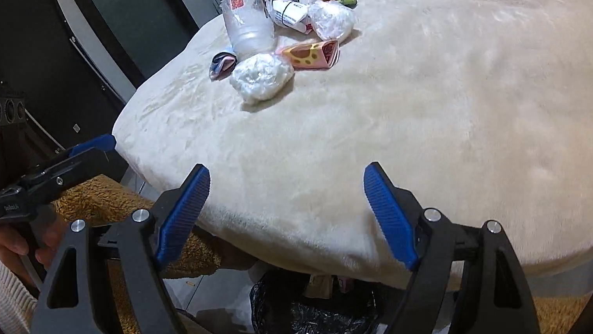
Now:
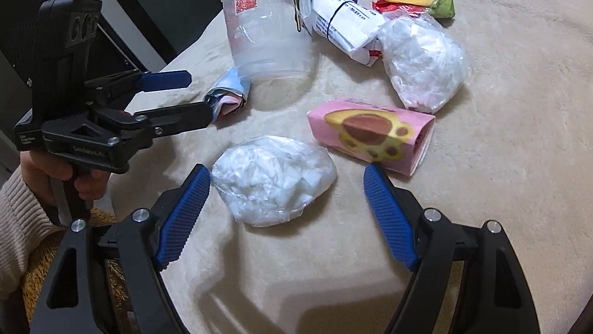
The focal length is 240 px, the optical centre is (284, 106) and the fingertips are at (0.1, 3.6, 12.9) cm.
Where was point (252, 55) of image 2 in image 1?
[242, 31]
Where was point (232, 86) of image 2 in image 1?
[229, 52]
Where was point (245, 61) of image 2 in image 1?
[237, 35]
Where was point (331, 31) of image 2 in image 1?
[284, 17]
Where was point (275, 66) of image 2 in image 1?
[255, 38]
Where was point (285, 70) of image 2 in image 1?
[260, 43]
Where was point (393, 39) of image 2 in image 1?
[313, 11]
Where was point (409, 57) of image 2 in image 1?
[321, 17]
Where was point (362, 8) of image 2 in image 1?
[300, 3]
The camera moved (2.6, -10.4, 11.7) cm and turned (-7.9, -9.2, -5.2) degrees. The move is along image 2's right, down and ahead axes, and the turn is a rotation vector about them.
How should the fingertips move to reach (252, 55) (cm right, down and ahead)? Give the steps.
In image 1: (242, 31)
Lens distortion: too large to triangulate
Depth ≈ 16.5 cm
Right of the camera = (x - centre x) * depth / focal length = (252 - 284) * 16.5 / 240 = -2.2 cm
Down from the camera = (y - centre y) * depth / focal length = (55 - 106) * 16.5 / 240 = -3.5 cm
Offset = (right, down, depth) - fingertips = (-2.2, -3.5, 16.5) - (0.1, 3.6, 12.9) = (-2.3, -7.1, 3.6) cm
Between the fingers? no
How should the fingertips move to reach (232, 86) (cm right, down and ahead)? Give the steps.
In image 1: (229, 52)
Lens distortion: small
Corrected for the turn = (229, 52) rotated by (7.9, 9.2, 5.2) degrees = (274, 14)
Shift in y = 14 - 86 = -72 px
Pixels from centre = 14 - 106 = -92 px
Depth = (focal length * move down - pixels from centre * move ahead) / shift = (240 * (-10.4) - (-92) * 11.7) / (-72) = (-2496 - (-1076.4)) / (-72) = -1419.6 / (-72) = 19.7 cm
Right of the camera = (x - centre x) * depth / focal length = (232 - 284) * 19.7 / 240 = -4.3 cm
Down from the camera = (y - centre y) * depth / focal length = (86 - 106) * 19.7 / 240 = -1.6 cm
Offset = (right, down, depth) - fingertips = (-4.3, -1.6, 19.7) - (0.1, 3.6, 12.9) = (-4.4, -5.2, 6.8) cm
Between the fingers? no
